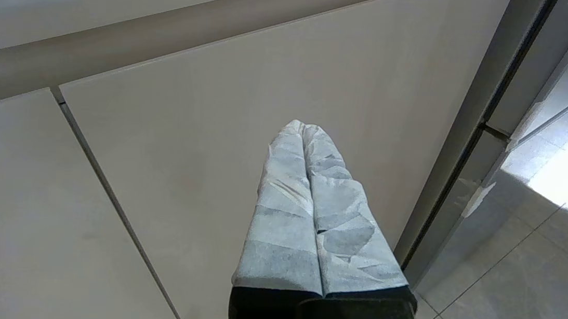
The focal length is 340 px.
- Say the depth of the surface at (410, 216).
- ~0.80 m
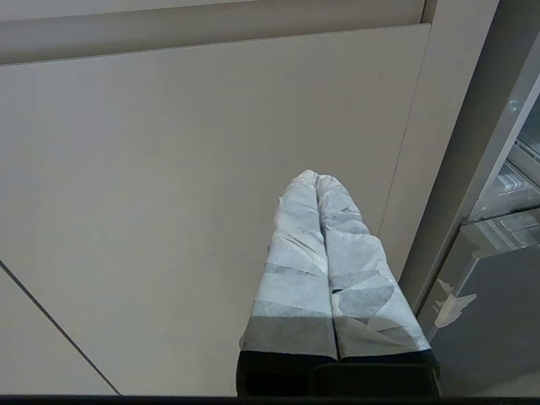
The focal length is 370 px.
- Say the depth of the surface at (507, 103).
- ~0.40 m
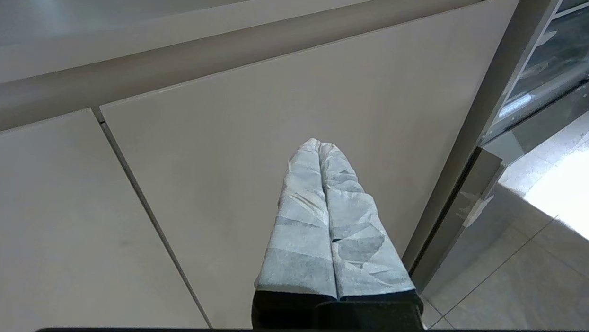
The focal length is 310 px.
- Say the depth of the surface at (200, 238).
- ~0.30 m
